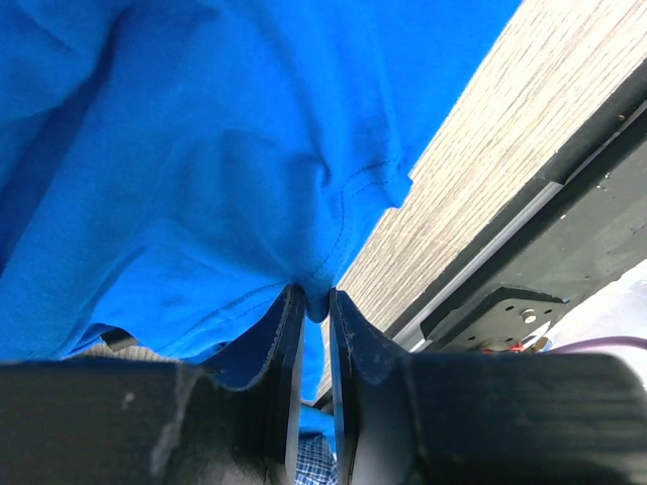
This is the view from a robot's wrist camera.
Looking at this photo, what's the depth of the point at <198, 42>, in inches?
4.0 in.
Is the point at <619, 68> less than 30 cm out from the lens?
Yes.
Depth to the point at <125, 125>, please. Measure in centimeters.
11.2 cm.
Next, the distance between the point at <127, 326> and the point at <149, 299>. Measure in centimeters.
2.2 cm.
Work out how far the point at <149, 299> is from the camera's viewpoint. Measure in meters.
0.175 m.
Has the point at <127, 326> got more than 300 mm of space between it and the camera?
No.
